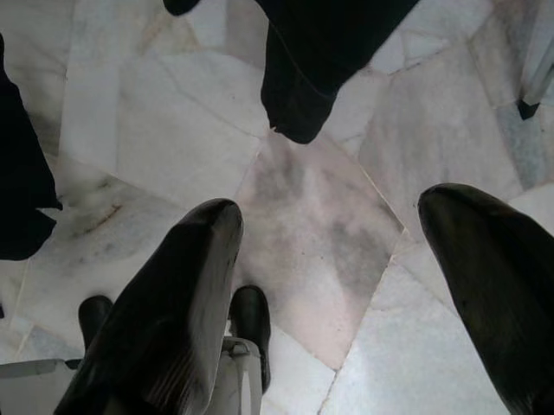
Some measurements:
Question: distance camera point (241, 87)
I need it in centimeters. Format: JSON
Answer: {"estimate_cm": 64.9}

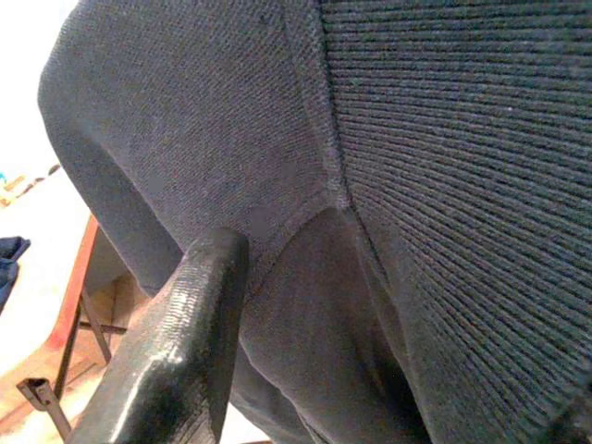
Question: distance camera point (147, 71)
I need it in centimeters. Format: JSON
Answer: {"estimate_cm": 9.3}

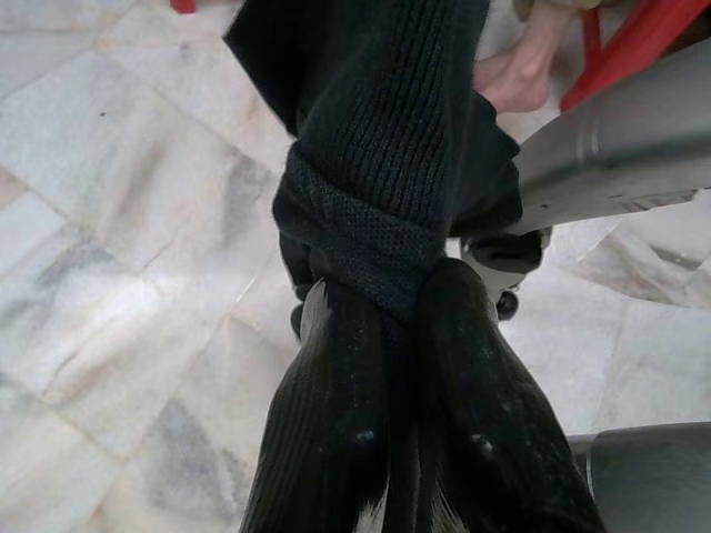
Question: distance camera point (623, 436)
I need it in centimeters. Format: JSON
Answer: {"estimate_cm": 26.1}

